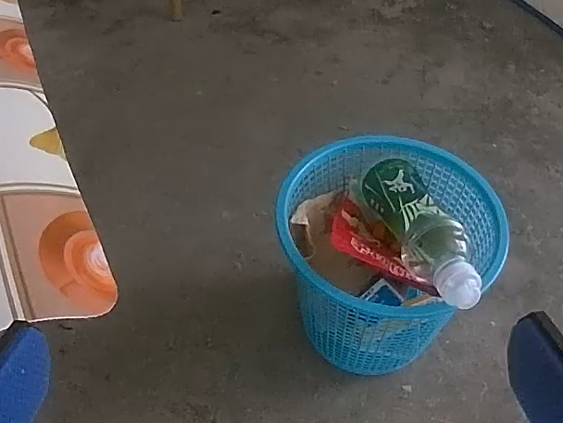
I need the image direction: is the blue plastic basket at (365, 339) up or down from the green bottle in this shot?
Options: up | down
down

Is the green bottle narrower than 0.04 metres or not?
Options: Yes | No
No

